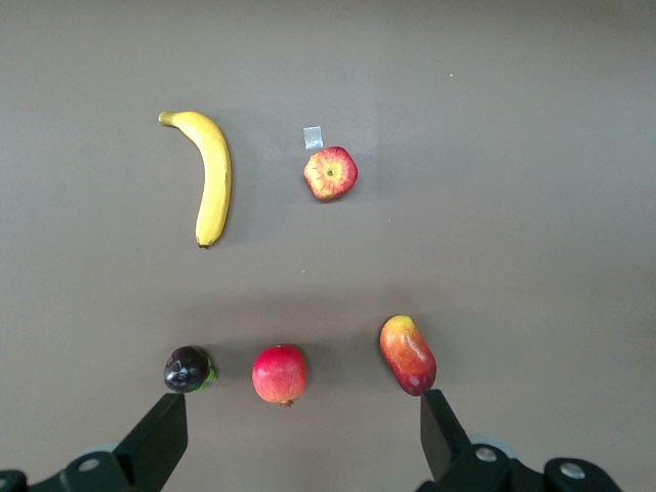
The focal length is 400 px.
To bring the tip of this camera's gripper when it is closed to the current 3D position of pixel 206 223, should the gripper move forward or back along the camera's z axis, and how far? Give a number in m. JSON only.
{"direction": "forward", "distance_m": 0.375}

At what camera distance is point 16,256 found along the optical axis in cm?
56.3

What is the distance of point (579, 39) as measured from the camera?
0.558 meters

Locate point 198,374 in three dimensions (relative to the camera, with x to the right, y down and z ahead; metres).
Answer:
(-0.182, 0.170, 0.542)

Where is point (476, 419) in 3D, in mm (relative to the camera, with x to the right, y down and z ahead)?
(233, 272, 634)

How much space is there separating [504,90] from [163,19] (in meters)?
0.481

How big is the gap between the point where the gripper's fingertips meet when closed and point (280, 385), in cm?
38.5

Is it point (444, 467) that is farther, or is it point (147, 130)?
point (147, 130)

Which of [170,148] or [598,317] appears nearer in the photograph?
[170,148]

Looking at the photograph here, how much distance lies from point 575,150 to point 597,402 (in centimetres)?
40.6

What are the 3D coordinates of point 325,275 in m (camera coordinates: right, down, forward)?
(-0.009, 0.037, 0.588)

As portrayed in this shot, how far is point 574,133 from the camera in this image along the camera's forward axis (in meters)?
0.577

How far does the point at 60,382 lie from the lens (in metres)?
0.592

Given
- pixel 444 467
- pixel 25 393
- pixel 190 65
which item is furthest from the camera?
pixel 25 393

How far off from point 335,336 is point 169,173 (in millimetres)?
337

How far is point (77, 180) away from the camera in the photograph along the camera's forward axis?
0.552 metres

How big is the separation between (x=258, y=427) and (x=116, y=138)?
475 millimetres

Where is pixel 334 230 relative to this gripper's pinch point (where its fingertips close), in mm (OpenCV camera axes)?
(15, -92, 416)

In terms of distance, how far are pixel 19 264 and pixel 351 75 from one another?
0.543 meters

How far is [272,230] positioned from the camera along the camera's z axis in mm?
576

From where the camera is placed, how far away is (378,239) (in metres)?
0.585

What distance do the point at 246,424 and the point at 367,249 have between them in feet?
1.086

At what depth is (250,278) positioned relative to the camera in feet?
1.916

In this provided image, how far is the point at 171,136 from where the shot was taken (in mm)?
550

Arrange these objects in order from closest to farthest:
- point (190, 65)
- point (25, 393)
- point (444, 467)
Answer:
point (444, 467) → point (190, 65) → point (25, 393)

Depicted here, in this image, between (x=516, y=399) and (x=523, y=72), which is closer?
(x=523, y=72)

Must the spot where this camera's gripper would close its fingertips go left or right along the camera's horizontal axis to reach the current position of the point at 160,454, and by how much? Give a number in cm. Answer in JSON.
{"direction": "left", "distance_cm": 4.7}
